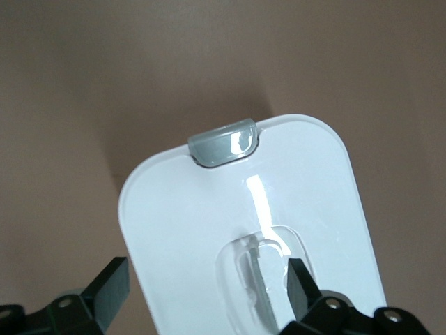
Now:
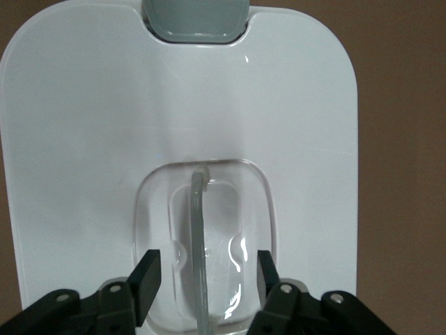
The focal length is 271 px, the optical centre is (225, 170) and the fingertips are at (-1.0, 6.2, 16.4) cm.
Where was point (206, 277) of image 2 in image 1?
[272, 305]
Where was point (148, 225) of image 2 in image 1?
[226, 281]
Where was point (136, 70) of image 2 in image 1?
[197, 191]
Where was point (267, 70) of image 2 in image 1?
[280, 163]
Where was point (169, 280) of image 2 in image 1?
[247, 312]
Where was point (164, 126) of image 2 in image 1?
[222, 219]
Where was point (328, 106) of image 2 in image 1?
[328, 173]
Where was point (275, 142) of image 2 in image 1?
[296, 208]
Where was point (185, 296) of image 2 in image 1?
[261, 320]
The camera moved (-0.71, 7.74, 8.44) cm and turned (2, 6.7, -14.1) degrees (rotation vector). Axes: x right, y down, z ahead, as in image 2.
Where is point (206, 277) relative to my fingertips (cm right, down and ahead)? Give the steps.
Same point in image 1: (272, 305)
Lens distortion: small
With the camera's turn undone = (272, 305) rotated by (-2, -6.7, 14.1) degrees = (205, 320)
Shift in y = 320 - 277 = 43 px
Pixels from centre = 320 - 170 = 150 px
Depth = (focal length * move down - pixels from centre * move ahead) / shift = (271 * 7.74 - 150 * 8.44) / 43 = (2097.54 - 1266) / 43 = 831.54 / 43 = 19.3 cm
Right of the camera = (x - centre x) * depth / focal length = (206 - 225) * 19.3 / 271 = -1.4 cm
Down from the camera = (y - centre y) * depth / focal length = (277 - 170) * 19.3 / 271 = 7.6 cm
From the fingertips = (right, down, depth) - fingertips = (-1.4, 7.6, 19.3) - (-1.0, 6.2, 16.4) = (-0.4, 1.4, 2.9) cm
If I closed now, would that point be between the fingertips? no
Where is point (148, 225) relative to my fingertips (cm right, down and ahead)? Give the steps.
Same point in image 1: (226, 281)
Lens distortion: small
With the camera's turn undone = (226, 281) rotated by (-2, -6.7, 14.1) degrees = (165, 286)
Shift in y = 286 - 225 = 61 px
Pixels from centre = 286 - 170 = 116 px
Depth = (focal length * move down - pixels from centre * move ahead) / shift = (271 * 7.74 - 116 * 8.44) / 61 = (2097.54 - 979.04) / 61 = 1118.5 / 61 = 18.3 cm
Right of the camera = (x - centre x) * depth / focal length = (148 - 225) * 18.3 / 271 = -5.2 cm
Down from the camera = (y - centre y) * depth / focal length = (225 - 170) * 18.3 / 271 = 3.7 cm
From the fingertips = (right, down, depth) - fingertips = (-5.2, 3.7, 18.3) - (-1.0, 6.2, 16.4) = (-4.2, -2.5, 1.9) cm
If I closed now, would that point be between the fingertips? no
